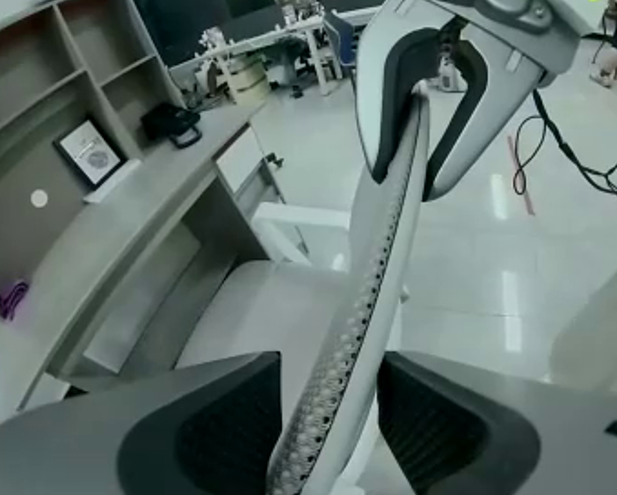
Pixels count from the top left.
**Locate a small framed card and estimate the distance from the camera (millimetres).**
(86, 151), 725mm

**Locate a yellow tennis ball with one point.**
No yellow tennis ball in view, so I can't say.

